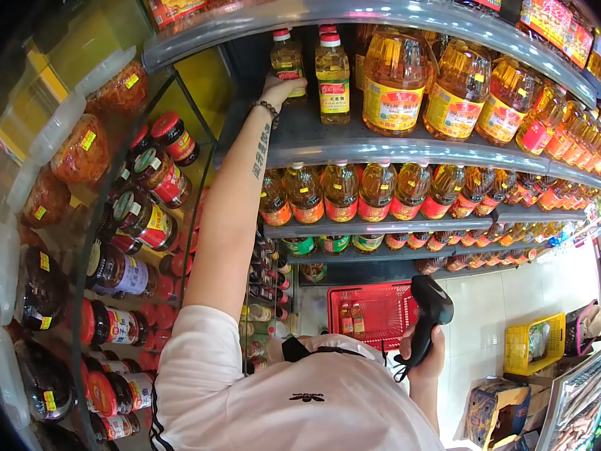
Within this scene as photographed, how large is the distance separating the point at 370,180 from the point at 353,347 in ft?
1.457

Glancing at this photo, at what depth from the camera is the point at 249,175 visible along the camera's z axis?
13.21 inches

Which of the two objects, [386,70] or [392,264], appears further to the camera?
[392,264]

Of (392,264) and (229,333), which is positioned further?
(392,264)

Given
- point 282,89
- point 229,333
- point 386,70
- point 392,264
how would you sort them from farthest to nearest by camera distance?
point 392,264 → point 282,89 → point 386,70 → point 229,333

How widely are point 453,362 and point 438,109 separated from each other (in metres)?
1.843

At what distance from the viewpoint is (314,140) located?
502 mm

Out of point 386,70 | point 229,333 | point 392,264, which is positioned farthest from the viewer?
point 392,264

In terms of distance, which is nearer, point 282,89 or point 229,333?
point 229,333

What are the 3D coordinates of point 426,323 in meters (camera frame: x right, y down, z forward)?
(0.215, 0.167, 0.325)

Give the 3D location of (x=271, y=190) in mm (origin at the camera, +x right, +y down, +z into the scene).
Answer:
(-84, -99, 654)

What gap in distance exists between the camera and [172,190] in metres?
0.361

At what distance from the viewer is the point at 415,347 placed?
1.077 ft

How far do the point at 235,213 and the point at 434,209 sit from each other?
2.173 feet

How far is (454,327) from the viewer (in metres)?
1.358

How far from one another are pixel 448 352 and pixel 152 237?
193.4cm

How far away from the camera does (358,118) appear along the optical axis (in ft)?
1.467

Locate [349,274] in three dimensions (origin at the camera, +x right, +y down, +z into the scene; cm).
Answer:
(35.9, 36.2, 165.4)

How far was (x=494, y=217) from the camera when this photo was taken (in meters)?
0.669

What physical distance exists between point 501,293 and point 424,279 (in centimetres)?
189.9

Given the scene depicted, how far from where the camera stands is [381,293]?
1.283m

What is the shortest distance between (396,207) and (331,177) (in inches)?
10.47

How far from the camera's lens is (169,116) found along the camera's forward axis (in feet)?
1.188
